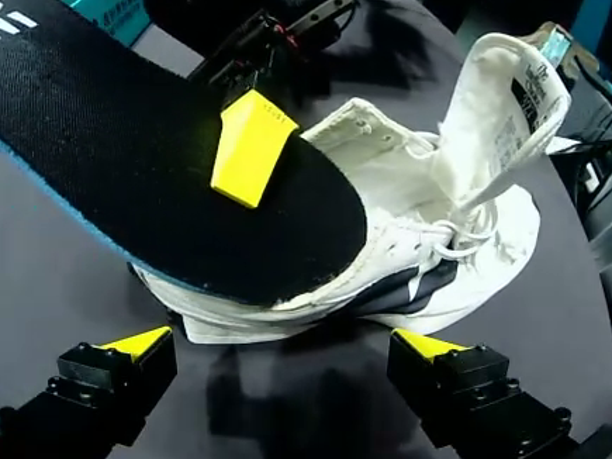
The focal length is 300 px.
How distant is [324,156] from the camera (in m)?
0.150

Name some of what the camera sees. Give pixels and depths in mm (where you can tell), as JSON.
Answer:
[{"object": "insole", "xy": [111, 130], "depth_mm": 70}, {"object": "shoe", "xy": [448, 214]}]

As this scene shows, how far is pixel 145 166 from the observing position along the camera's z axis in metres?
0.079

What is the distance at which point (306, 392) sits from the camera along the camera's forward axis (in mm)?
174

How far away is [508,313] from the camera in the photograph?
20.1cm

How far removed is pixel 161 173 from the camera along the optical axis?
0.083 metres

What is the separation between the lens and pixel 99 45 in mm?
66

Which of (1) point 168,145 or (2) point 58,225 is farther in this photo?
(2) point 58,225

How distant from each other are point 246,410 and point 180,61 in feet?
1.390

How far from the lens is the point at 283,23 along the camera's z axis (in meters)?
0.129

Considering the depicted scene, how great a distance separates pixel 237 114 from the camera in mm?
104

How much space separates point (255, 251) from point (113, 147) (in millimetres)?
61

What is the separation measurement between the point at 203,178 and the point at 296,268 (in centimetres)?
5.2

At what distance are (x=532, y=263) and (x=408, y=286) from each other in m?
0.180

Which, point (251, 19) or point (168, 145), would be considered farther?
point (251, 19)

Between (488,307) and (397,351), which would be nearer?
(397,351)

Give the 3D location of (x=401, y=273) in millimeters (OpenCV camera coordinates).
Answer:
(46, 21, 137)

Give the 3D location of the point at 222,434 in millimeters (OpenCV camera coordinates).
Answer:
(-53, 134, 156)
